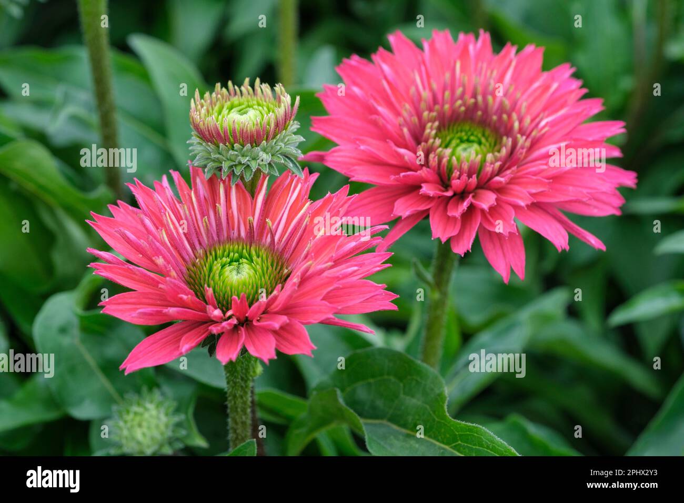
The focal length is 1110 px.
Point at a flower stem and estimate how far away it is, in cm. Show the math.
Pixel: (438, 304)
Opposite edges: (430, 365), (446, 242)
Span in the image = sqrt((446 - 430)^2 + (365 - 242)^2) = 124 px
Physical span ≈ 3.8 cm
Distance = focal length * physical span / span in the image = 1110 * 3.8 / 124 = 34.0 cm
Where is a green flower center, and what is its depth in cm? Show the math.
Pixel: (236, 272)
Opposite edges: (185, 275), (288, 269)
Span in the image = sqrt((288 - 185)^2 + (275 - 269)^2) = 103 px
Physical span ≈ 2.6 cm
Distance = focal length * physical span / span in the image = 1110 * 2.6 / 103 = 28.0 cm
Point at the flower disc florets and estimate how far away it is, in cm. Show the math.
Pixel: (244, 131)
Opposite edges: (193, 131), (296, 129)
Span in the image = sqrt((296 - 193)^2 + (131 - 129)^2) = 103 px
Physical span ≈ 2.6 cm
Distance = focal length * physical span / span in the image = 1110 * 2.6 / 103 = 28.0 cm
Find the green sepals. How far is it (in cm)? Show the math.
Pixel: (248, 156)
Opposite edges: (192, 161), (300, 152)
Span in the image = sqrt((300 - 192)^2 + (161 - 152)^2) = 108 px
Physical span ≈ 2.7 cm
Distance = focal length * physical span / span in the image = 1110 * 2.7 / 108 = 27.8 cm
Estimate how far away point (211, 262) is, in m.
0.288
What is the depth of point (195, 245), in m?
0.290
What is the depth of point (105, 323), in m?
0.358
